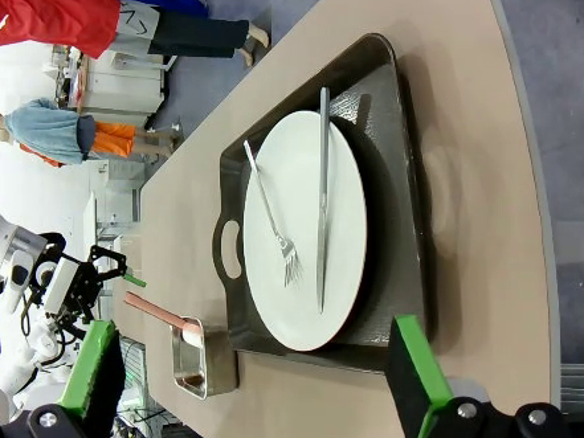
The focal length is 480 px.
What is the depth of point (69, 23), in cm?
201.2
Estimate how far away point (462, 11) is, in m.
0.34
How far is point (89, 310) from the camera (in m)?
0.70
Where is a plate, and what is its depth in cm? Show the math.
Pixel: (306, 228)
Edges: (298, 350), (310, 113)
Size in the image = sqrt((310 - 298)**2 + (350 - 113)**2) = 237 px
True size ~ 25.4 cm
Distance from the camera = focal length * true size / size in the image = 480 * 25.4 / 237 = 51.4 cm
